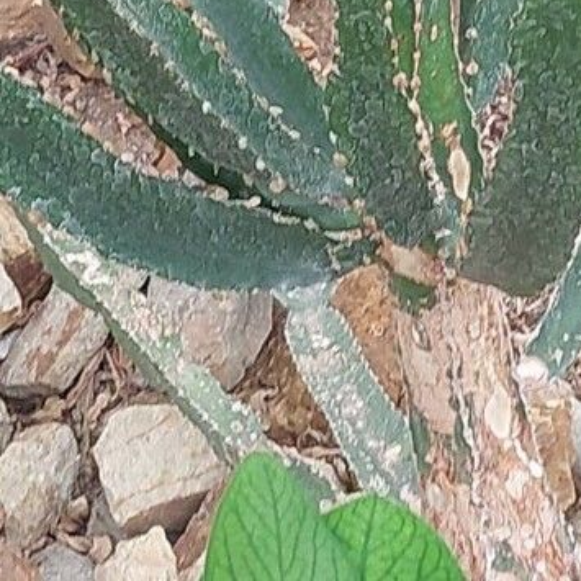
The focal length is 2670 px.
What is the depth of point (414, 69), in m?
1.026
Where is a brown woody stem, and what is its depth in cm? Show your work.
Position in the image: (478, 437)
Edge pixels: (436, 290), (514, 575)
Span in the image = sqrt((514 - 436)**2 + (575 - 290)**2) = 295 px
Real span ~ 13.4 cm
Depth = focal length * real span / span in the image = 2670 * 13.4 / 295 = 121.3 cm
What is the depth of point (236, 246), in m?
1.112
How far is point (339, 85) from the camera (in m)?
1.030
